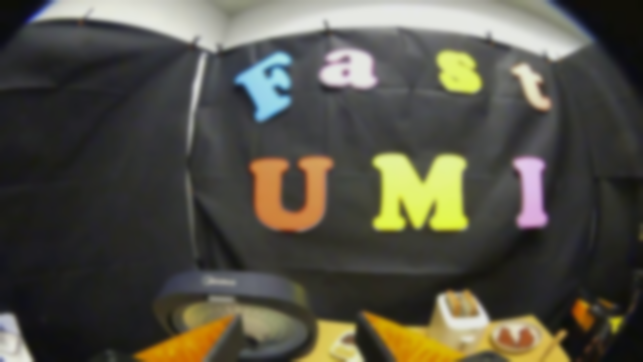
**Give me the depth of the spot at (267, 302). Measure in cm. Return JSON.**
{"answer_cm": 21.2}

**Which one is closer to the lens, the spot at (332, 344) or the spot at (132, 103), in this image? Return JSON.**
{"answer": "spot at (332, 344)"}

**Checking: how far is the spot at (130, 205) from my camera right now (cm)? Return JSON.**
{"answer_cm": 65.7}

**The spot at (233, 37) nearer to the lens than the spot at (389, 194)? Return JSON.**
{"answer": false}

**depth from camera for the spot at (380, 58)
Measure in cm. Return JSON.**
{"answer_cm": 82.5}

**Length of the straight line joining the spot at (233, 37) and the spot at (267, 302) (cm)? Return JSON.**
{"answer_cm": 136.1}

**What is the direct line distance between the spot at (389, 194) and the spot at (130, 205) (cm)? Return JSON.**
{"answer_cm": 91.4}

